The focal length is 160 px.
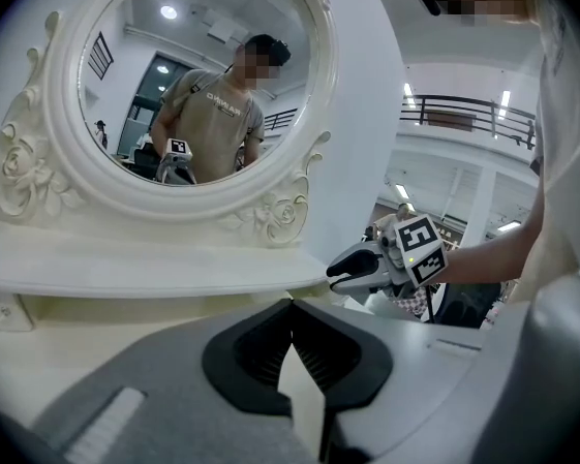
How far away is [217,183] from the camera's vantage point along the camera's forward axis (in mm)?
251

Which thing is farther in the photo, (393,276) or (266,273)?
(266,273)

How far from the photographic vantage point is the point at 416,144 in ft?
6.469

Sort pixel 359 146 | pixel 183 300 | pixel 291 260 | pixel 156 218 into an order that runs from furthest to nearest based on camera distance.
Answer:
1. pixel 359 146
2. pixel 291 260
3. pixel 183 300
4. pixel 156 218

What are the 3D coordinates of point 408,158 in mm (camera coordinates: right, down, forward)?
(2311, -1400, 2395)

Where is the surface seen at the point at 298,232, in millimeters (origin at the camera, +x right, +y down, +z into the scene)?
(23, 0, 425)

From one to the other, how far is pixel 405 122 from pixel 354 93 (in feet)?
9.572

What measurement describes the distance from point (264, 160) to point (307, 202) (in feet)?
0.520

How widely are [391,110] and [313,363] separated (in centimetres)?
100.9

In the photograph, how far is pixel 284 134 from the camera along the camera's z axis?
1.020 feet

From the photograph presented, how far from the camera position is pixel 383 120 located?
1.846 ft

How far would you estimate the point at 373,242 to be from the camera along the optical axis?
28.4 cm

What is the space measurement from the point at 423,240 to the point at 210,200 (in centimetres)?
33.8

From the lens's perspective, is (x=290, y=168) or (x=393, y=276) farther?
(x=290, y=168)

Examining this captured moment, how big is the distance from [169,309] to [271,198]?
28.9 centimetres

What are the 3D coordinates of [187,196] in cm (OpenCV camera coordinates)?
(-16.1, -5.4, 21.6)

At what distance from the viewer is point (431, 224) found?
7.41 inches

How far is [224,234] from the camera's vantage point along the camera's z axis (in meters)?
0.299

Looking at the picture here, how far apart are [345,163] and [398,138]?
2.833 meters

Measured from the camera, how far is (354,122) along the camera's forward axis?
0.435 meters

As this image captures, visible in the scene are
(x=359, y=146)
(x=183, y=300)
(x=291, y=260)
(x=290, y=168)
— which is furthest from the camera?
(x=359, y=146)

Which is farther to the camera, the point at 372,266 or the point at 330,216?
the point at 330,216

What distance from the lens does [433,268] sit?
183mm
